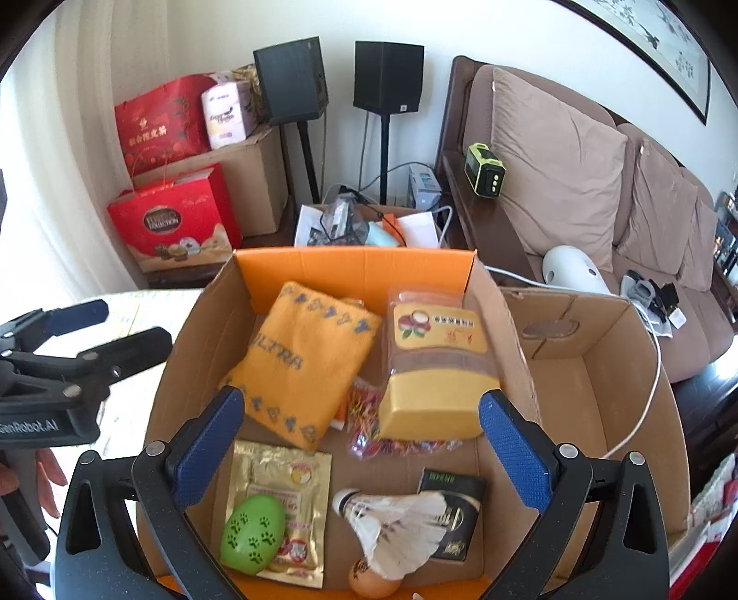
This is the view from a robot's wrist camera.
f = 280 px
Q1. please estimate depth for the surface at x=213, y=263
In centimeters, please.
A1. I'd say 65.3 cm.

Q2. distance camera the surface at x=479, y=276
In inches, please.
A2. Estimated at 9.8 in.

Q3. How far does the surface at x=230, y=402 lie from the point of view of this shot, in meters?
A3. The surface at x=230, y=402 sits about 0.091 m away.

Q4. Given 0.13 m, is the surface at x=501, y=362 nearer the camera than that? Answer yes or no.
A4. No

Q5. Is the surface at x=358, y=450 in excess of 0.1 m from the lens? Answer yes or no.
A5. Yes

